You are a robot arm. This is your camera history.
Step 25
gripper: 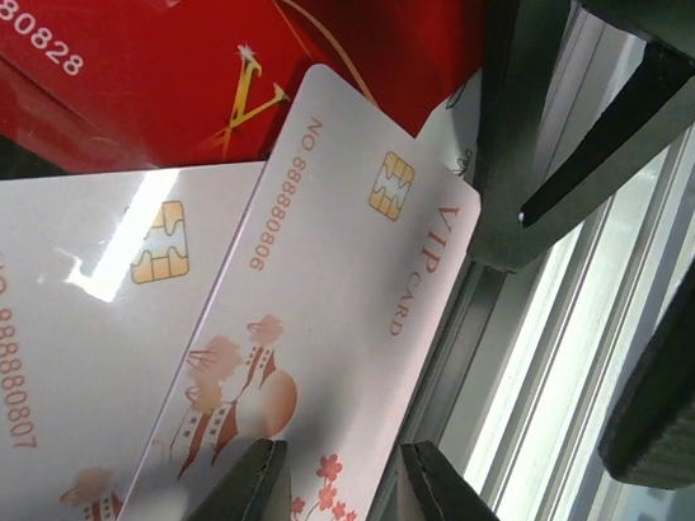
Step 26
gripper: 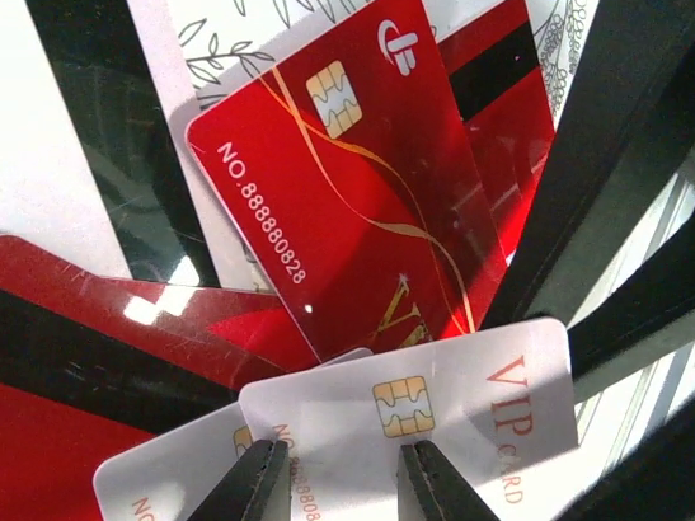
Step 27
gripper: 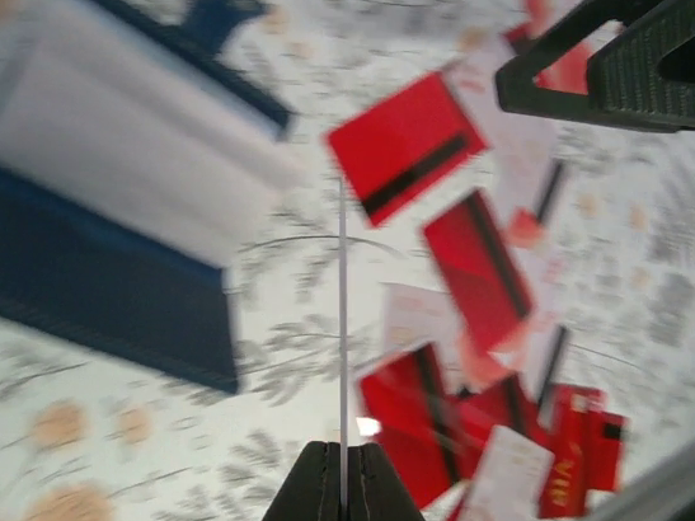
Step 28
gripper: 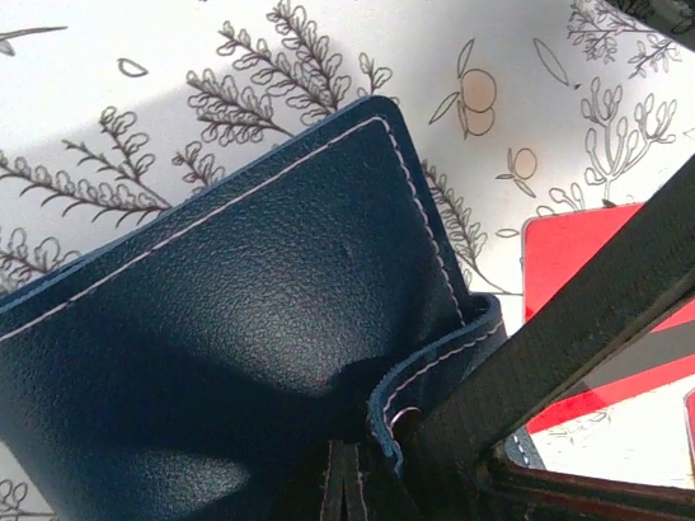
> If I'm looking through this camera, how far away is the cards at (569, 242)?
13.4 cm
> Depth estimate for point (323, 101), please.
10.1 cm
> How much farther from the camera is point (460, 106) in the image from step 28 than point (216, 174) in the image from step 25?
3.0 cm
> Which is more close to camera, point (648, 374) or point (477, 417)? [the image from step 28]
point (477, 417)
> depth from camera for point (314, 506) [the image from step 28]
6.8 cm
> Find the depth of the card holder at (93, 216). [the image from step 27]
20.0 cm
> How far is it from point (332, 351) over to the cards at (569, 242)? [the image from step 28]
7.4 cm
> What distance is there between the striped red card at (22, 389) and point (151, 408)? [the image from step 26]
1.8 cm
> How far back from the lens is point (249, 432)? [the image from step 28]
8.7 cm
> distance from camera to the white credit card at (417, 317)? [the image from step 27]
29.5 cm
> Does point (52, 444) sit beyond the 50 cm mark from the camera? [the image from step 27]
no
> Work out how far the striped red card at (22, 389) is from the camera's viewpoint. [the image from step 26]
7.1 cm
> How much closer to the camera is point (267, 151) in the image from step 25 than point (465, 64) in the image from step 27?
22.6 cm
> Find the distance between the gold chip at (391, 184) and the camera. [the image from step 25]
10.7 cm
